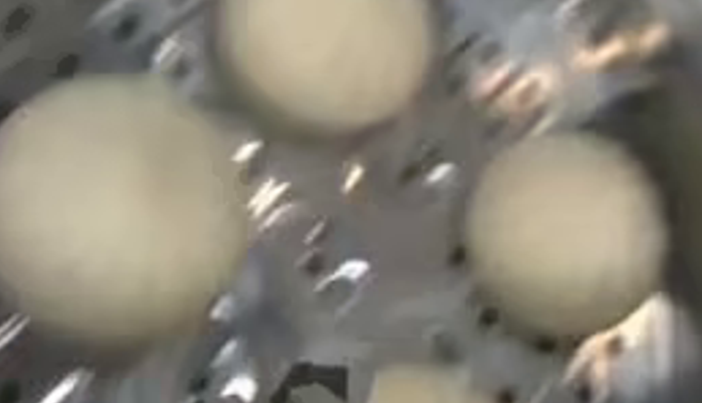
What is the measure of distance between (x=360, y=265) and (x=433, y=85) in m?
0.078

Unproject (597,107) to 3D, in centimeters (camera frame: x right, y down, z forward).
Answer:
(9.6, -3.6, 33.7)

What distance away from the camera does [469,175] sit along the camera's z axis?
1.119 ft

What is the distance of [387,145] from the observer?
0.337 m

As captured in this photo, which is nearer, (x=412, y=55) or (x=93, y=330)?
(x=93, y=330)

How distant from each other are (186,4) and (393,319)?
136 millimetres

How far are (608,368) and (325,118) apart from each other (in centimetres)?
13.9

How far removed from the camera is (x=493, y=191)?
310 mm

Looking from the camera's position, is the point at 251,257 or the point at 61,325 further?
the point at 251,257

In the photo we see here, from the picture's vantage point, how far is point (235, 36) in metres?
0.317

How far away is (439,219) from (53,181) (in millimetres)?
134

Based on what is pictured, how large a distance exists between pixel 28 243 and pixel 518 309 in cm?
15.3

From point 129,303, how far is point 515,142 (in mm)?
157

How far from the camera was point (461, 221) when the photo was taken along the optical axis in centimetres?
33.4

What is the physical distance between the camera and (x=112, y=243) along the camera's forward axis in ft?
0.854

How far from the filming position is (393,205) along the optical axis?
330 millimetres

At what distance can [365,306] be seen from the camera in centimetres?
31.4

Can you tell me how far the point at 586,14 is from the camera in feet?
1.098

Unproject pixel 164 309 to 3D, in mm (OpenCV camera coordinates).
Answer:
(-51, 30, 270)

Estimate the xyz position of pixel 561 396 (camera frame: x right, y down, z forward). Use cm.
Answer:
(7.7, 7.1, 32.2)

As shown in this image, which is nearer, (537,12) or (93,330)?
(93,330)
